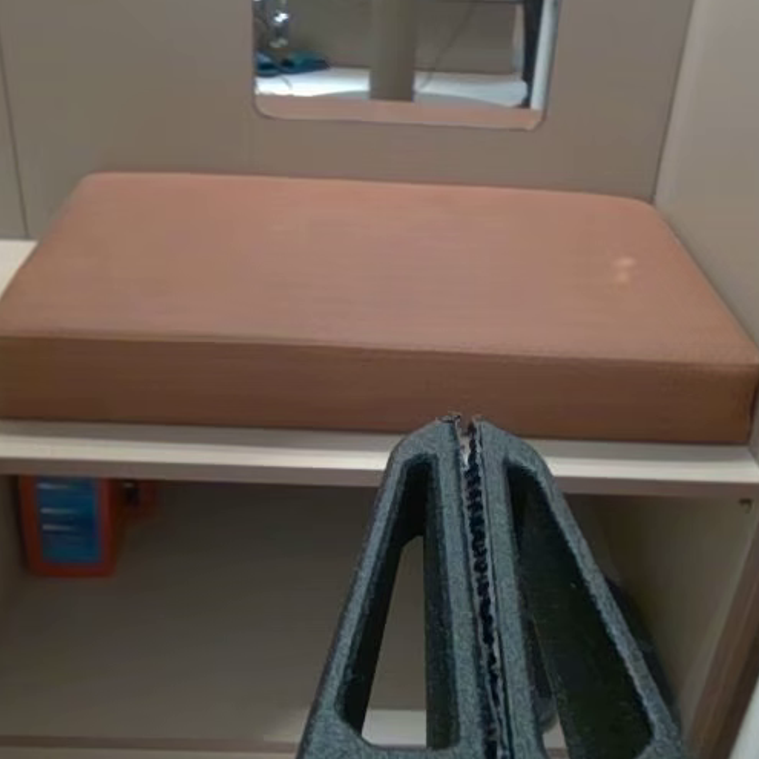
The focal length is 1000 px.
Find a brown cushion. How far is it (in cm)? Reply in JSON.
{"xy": [229, 299], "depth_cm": 92.7}
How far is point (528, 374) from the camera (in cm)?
89.1
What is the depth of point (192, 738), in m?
1.096
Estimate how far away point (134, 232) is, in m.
1.047
